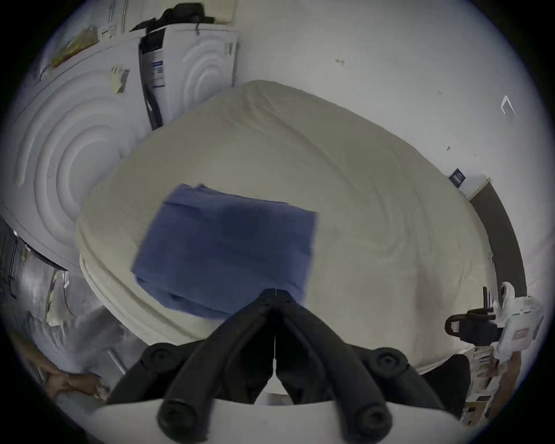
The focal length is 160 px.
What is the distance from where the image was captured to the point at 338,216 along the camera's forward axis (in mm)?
298

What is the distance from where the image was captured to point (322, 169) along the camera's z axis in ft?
1.144

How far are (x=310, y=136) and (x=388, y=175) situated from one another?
27.6 centimetres

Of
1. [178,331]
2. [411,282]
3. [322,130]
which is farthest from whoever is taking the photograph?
[322,130]

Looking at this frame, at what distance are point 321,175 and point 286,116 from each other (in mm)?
263

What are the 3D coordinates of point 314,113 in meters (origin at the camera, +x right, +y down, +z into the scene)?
(0.138, -0.411, 0.518)

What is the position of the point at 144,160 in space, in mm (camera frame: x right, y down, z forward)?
(-289, -135, 261)

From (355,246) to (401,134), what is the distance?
42.98 inches

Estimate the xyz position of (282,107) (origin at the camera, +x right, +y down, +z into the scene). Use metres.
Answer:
(0.017, -0.397, 0.476)

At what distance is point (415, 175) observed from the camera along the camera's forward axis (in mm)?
524

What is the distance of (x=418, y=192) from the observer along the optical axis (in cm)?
45.4

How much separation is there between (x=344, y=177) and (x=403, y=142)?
2.825ft

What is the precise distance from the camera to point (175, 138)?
30.7 centimetres

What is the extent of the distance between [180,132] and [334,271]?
45.4 centimetres

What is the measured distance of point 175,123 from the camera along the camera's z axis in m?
0.332

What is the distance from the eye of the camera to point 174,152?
0.939 ft

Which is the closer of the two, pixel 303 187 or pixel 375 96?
pixel 303 187

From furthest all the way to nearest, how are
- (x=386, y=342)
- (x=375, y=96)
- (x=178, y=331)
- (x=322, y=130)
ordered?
(x=375, y=96)
(x=322, y=130)
(x=386, y=342)
(x=178, y=331)

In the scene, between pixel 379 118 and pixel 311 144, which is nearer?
pixel 311 144

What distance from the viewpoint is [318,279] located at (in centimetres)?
23.6

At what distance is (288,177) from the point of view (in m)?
0.314

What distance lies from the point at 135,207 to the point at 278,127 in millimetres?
387

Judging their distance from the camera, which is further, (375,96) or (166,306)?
(375,96)
